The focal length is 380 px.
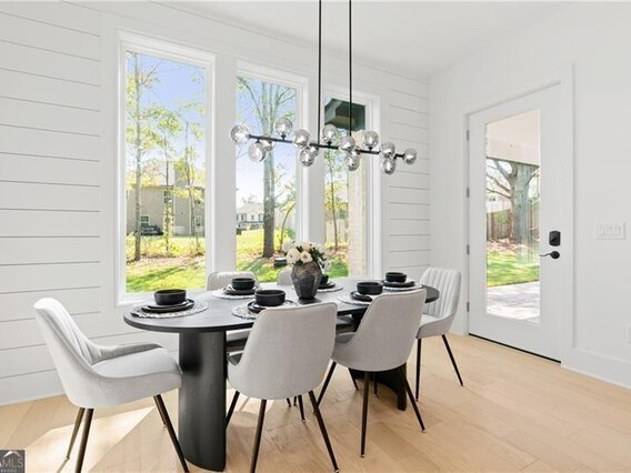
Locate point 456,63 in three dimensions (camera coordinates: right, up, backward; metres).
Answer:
(1.51, 1.86, -4.14)

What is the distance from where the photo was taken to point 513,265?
3.66 meters

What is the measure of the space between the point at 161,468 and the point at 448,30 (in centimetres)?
393

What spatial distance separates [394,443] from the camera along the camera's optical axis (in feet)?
6.71

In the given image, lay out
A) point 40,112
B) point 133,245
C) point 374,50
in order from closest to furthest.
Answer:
point 40,112 → point 133,245 → point 374,50

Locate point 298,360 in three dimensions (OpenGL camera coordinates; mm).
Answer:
(-76, -539, -1666)

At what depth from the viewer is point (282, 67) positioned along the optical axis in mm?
3572

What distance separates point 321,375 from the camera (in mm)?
1805

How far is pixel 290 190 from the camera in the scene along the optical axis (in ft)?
12.3

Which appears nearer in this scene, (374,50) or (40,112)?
(40,112)

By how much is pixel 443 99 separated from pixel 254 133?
222cm

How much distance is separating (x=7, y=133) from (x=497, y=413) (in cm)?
361

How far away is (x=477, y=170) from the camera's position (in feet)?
13.1

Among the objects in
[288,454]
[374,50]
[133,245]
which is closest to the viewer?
[288,454]

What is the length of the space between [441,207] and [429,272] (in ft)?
4.83

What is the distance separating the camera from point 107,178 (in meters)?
2.82

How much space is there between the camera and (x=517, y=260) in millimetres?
3627

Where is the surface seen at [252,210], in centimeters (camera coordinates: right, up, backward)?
(-59, 24, -356)

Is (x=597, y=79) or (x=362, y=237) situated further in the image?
(x=362, y=237)

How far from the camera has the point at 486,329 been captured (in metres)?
3.92

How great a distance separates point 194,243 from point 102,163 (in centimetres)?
94

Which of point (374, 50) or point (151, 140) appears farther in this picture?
point (374, 50)

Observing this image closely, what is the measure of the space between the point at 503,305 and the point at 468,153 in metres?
1.61
